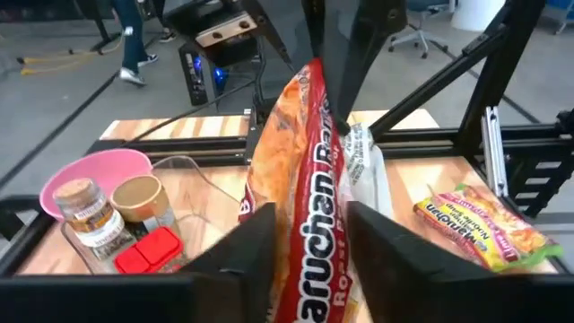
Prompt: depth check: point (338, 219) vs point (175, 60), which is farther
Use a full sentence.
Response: Between point (338, 219) and point (175, 60), the one lying at greater depth is point (175, 60).

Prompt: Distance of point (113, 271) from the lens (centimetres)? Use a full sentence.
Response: From the lens, point (113, 271) is about 33.3 cm away.

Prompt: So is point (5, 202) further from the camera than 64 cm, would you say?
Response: no

